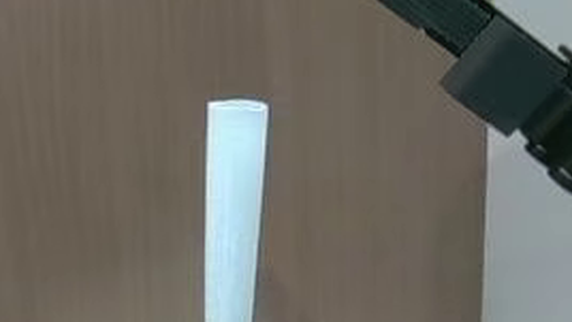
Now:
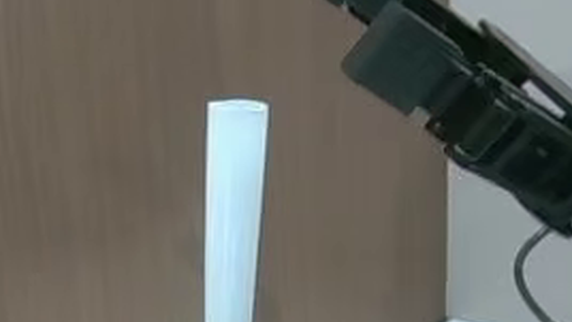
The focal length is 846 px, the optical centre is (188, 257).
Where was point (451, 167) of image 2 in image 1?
[502, 193]
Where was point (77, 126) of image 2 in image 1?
[128, 144]
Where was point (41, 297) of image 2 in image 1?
[86, 315]
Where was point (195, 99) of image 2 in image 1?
hidden
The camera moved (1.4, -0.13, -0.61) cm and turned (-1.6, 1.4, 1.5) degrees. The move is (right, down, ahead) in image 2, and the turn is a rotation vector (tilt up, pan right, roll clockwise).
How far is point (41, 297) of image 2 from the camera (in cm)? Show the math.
Same point in image 1: (86, 315)
Lens distortion: small
Without the rotation = (86, 315) rotated by (1.6, -1.4, -1.5) degrees = (66, 294)
Disparity in x = 66 - 41 = 25 px
Pixels from centre = 66 - 188 = -122 px
Depth = (focal length * move right - pixels from centre * move ahead) / disparity = (846 * 1.4 - (-122) * (-0.61)) / 25 = (1184.4 - 74.42) / 25 = 1109.98 / 25 = 44.4 cm
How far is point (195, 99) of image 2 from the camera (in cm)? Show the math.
Same point in image 1: hidden, so can't triangulate
Depth ~ 49.2 cm
